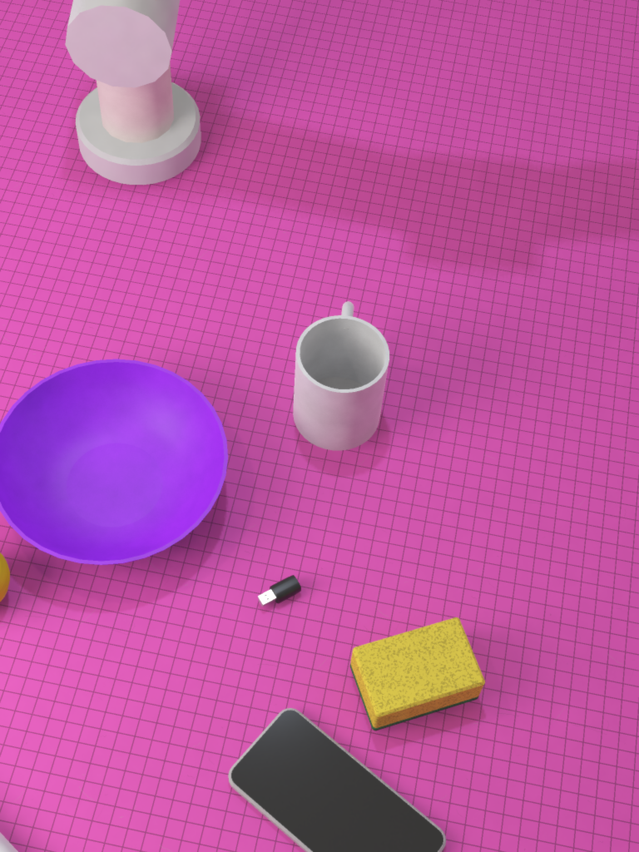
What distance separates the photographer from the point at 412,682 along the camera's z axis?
93.3 centimetres

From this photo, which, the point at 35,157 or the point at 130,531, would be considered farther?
the point at 35,157

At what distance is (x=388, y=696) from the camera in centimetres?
92.6

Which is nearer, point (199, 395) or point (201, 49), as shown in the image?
point (199, 395)

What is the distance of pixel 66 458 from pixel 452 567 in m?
0.332

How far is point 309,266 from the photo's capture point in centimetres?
117.7

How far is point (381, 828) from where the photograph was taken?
0.904 meters

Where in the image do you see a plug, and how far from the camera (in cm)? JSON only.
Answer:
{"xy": [280, 591], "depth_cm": 99.0}

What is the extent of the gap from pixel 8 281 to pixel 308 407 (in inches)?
12.62

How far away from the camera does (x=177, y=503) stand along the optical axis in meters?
1.031

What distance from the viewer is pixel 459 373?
112.1 cm

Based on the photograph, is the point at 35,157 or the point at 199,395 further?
the point at 35,157

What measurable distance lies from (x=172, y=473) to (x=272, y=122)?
0.415 meters

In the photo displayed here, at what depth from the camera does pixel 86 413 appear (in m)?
1.064

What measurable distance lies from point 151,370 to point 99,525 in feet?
0.445

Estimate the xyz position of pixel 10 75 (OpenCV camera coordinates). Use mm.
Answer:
(-316, -358, 1288)

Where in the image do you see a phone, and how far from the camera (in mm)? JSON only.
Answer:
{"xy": [327, 794], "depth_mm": 915}

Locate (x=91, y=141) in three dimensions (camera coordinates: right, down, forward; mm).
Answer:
(-216, -271, 1199)

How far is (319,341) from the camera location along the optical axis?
1054 mm
